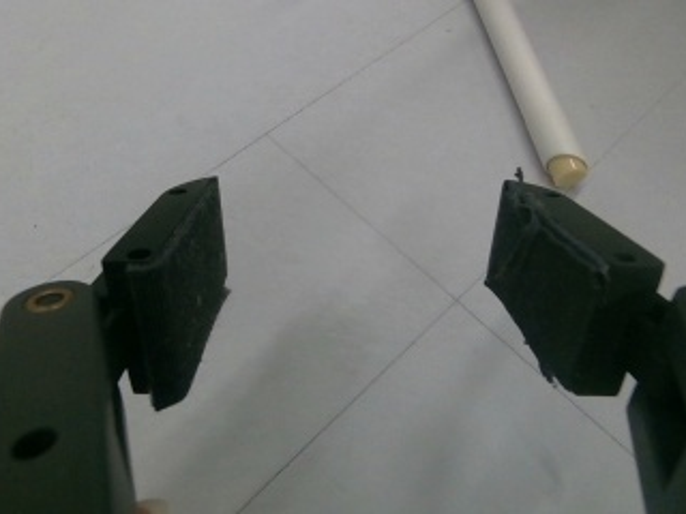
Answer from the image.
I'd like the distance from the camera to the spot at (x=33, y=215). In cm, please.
16
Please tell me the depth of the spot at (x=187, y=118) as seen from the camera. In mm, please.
179
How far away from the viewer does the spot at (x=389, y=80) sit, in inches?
7
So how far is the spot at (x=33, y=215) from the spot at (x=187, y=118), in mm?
65
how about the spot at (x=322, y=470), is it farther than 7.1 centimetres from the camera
Yes.
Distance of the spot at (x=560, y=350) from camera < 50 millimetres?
No.
